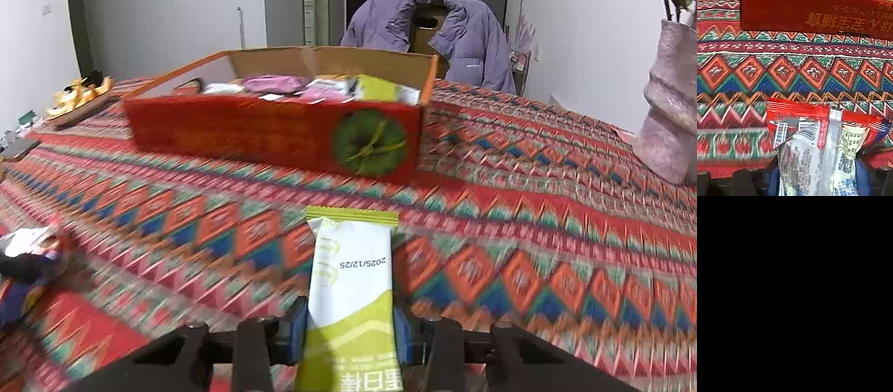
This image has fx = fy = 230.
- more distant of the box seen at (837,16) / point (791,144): The box seen at (837,16).
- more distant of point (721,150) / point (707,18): Point (707,18).
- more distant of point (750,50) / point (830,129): Point (750,50).
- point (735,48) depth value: 0.259 meters.
